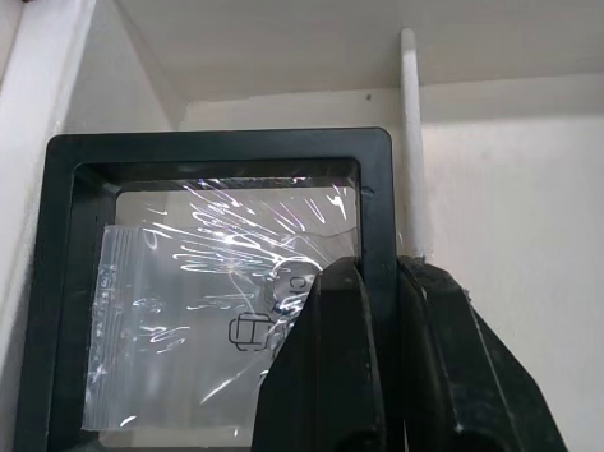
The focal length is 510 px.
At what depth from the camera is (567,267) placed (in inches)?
5.10

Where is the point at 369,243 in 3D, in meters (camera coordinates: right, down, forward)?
(0.013, 0.003, 0.093)

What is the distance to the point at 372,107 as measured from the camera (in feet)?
0.503

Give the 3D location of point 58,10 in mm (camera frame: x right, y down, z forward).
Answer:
(-63, -56, 133)

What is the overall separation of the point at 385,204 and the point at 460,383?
40 mm

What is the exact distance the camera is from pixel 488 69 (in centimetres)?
14.5

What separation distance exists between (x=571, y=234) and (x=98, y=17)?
0.445 feet

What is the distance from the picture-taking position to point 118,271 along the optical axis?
10.0 centimetres

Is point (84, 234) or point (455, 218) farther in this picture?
point (455, 218)

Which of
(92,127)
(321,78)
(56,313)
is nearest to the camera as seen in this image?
(56,313)

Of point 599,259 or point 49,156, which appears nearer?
point 49,156

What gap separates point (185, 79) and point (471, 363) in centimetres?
12.5

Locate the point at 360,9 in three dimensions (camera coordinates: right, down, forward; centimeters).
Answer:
(1.5, -5.6, 13.0)

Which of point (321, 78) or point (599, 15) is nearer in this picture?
point (599, 15)

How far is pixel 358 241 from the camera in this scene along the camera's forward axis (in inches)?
3.82

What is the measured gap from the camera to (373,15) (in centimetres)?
13.1

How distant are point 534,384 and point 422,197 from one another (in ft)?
0.211

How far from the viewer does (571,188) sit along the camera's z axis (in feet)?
0.450

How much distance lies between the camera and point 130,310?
0.324 feet

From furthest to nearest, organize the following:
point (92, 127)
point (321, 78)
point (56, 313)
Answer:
point (321, 78), point (92, 127), point (56, 313)

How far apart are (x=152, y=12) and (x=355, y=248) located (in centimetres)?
8.8

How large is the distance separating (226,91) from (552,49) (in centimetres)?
9.7

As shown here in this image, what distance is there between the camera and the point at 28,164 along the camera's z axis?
0.380ft
